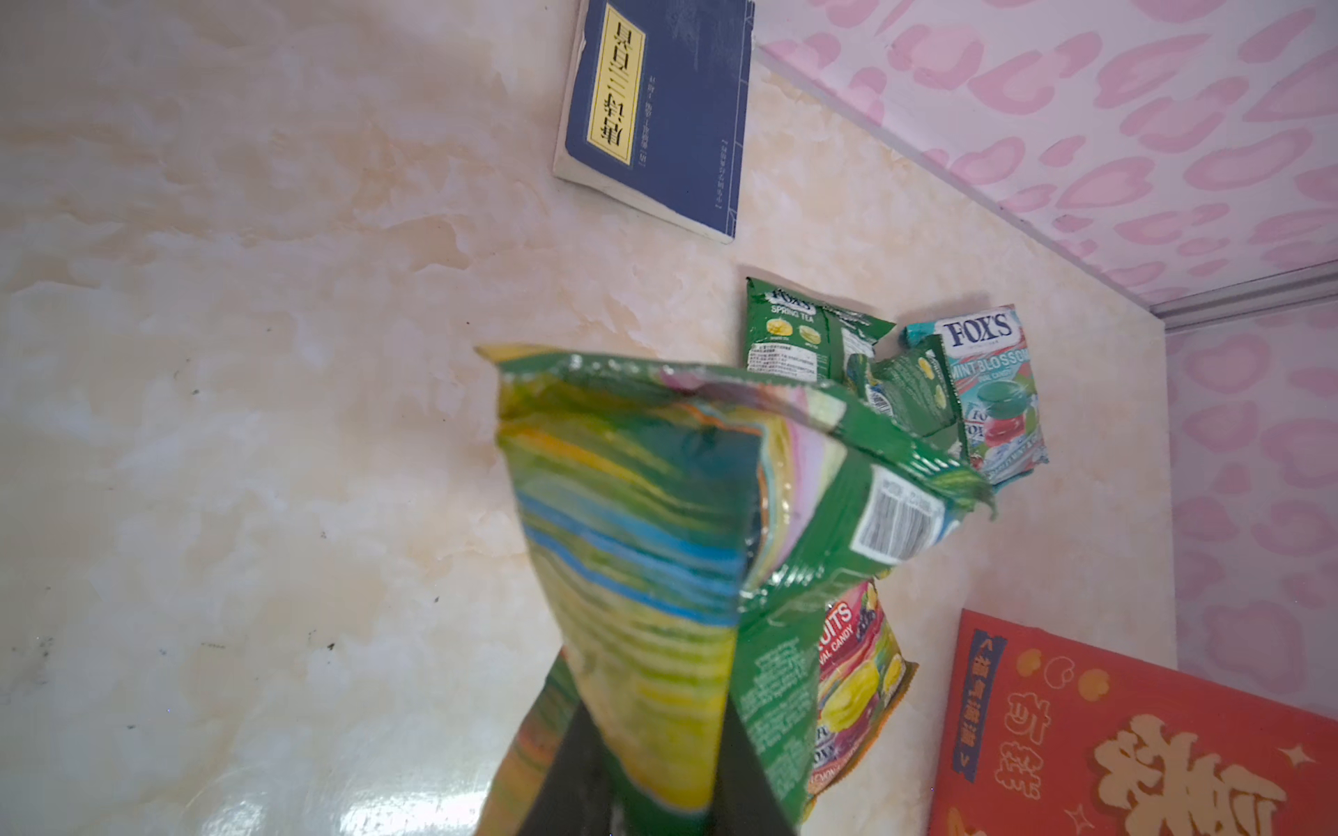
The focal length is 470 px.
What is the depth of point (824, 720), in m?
0.284
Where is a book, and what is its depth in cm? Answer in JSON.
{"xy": [662, 56], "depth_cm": 31.4}
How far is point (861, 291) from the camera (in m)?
0.388
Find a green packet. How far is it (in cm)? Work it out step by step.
Location: (810, 341)
Endpoints: (746, 322), (871, 362)
Span in pixels = √((871 - 746)² + (362 - 322)²) = 131 px
Physical span ≈ 8.3 cm
Depth = focal length · physical span / span in pixels = 470 · 8.3 / 131 = 29.8 cm
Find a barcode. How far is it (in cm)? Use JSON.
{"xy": [899, 527], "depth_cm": 10.3}
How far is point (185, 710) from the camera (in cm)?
19.7
